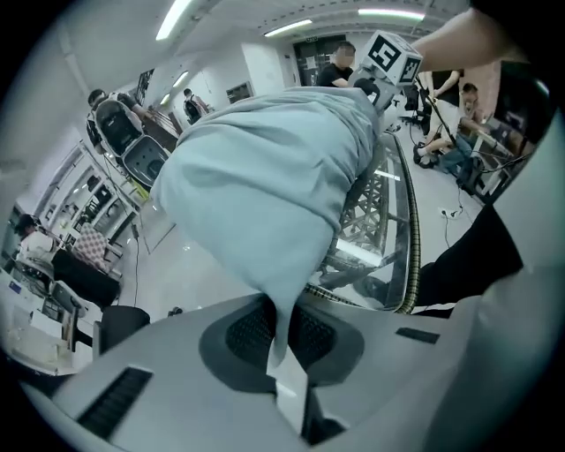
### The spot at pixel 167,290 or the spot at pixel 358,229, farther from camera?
The spot at pixel 167,290.

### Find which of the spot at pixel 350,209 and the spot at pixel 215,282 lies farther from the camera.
The spot at pixel 215,282.

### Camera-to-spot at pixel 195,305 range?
77.6cm.

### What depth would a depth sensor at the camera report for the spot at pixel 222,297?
78.6cm.

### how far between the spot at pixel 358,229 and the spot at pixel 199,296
107.5cm.

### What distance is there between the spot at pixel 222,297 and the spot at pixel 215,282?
13.2cm.

